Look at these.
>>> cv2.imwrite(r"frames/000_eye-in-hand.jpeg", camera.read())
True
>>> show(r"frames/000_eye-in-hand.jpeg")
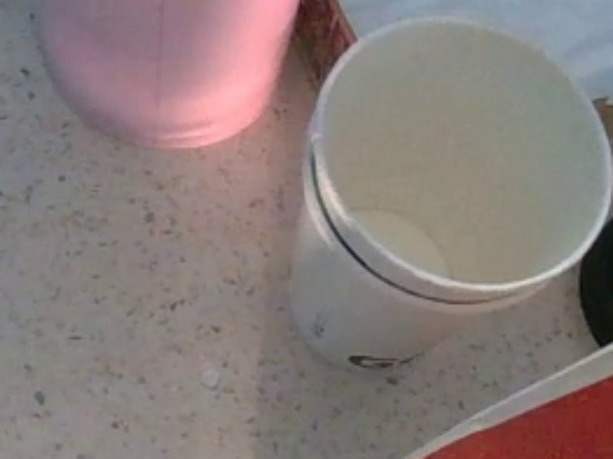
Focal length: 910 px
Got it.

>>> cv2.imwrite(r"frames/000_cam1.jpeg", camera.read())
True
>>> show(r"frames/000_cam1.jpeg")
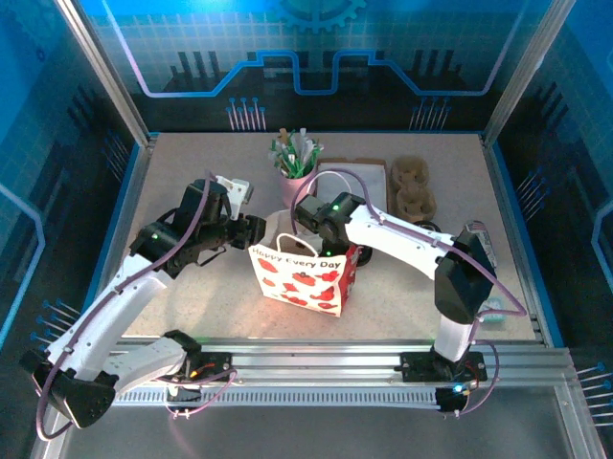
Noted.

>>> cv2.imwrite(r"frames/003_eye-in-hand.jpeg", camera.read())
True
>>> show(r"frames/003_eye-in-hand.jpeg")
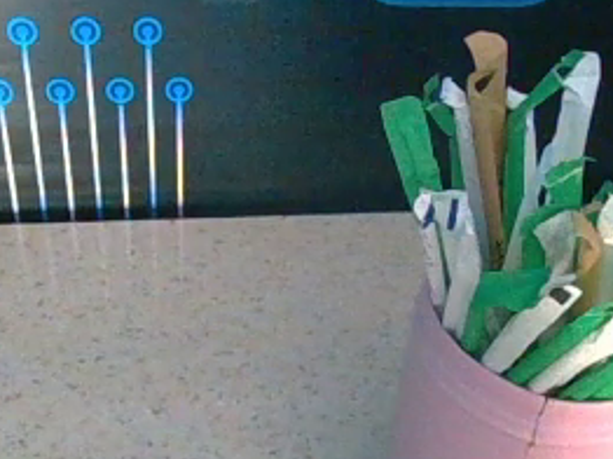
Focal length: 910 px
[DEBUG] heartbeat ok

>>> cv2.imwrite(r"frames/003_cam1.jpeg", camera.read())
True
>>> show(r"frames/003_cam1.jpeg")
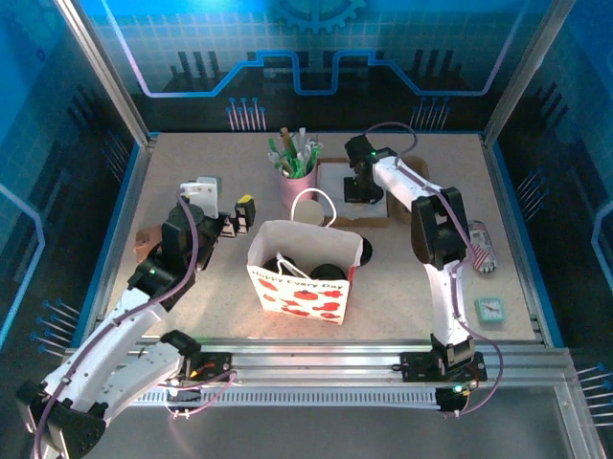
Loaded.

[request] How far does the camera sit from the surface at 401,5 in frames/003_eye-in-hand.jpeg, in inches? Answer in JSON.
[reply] {"estimate_in": 23.1}
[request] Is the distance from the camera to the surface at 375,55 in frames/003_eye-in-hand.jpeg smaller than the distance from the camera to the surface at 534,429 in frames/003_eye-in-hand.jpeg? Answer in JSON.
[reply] {"estimate": false}
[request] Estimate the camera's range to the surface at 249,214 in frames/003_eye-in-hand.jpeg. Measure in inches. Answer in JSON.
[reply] {"estimate_in": 25.8}
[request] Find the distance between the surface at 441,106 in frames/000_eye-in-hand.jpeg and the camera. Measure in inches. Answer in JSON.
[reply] {"estimate_in": 11.9}
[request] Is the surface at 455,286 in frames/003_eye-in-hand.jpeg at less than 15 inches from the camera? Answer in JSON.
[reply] {"estimate": true}
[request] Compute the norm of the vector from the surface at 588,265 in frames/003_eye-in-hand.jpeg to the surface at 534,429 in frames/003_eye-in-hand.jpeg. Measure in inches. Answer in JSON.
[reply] {"estimate_in": 2.9}
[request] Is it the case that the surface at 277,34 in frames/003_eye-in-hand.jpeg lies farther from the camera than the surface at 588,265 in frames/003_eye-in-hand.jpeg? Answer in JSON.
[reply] {"estimate": true}
